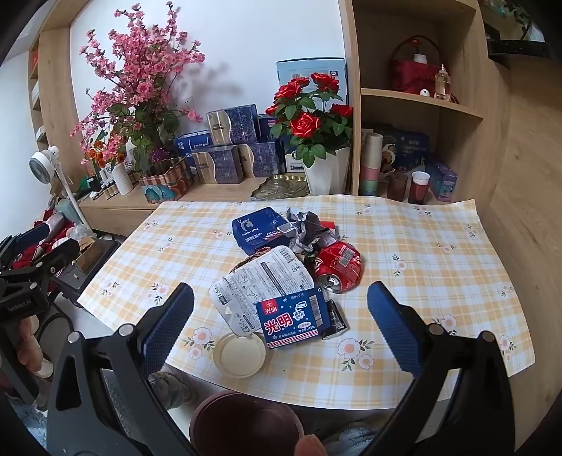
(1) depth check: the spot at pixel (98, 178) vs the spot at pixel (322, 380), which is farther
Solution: spot at pixel (98, 178)
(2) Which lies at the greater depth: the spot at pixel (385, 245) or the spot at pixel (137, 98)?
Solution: spot at pixel (137, 98)
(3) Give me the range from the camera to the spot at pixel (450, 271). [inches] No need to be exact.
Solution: 15
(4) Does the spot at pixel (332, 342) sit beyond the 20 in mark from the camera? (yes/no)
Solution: No.
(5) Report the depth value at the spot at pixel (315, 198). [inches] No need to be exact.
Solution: 27
